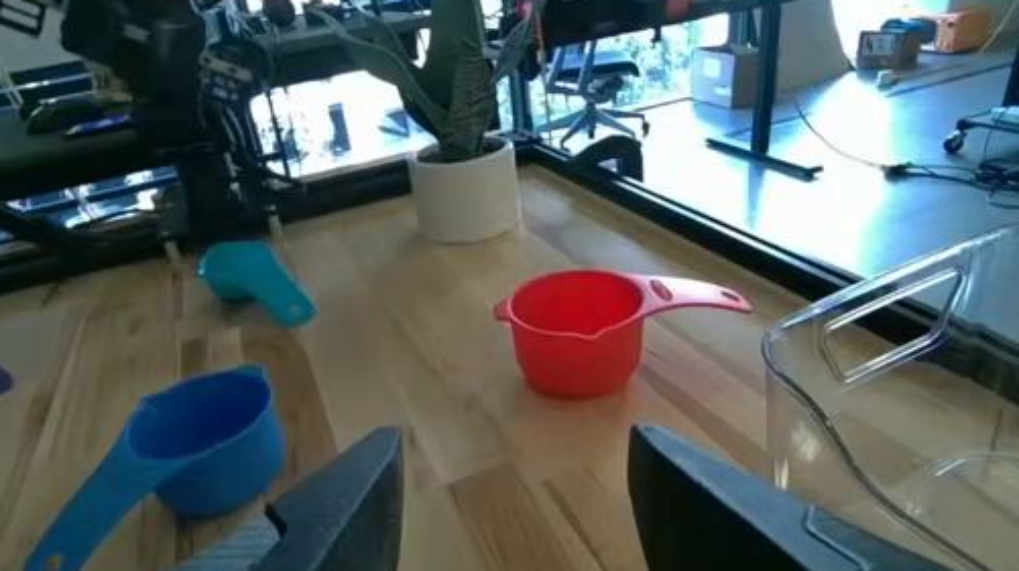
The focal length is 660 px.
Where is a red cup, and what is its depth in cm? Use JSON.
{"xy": [578, 309], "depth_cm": 40.2}
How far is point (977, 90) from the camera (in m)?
3.73
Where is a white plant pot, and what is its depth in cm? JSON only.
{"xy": [464, 192], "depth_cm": 58.2}
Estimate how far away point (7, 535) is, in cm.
34.4
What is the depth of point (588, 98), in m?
3.48
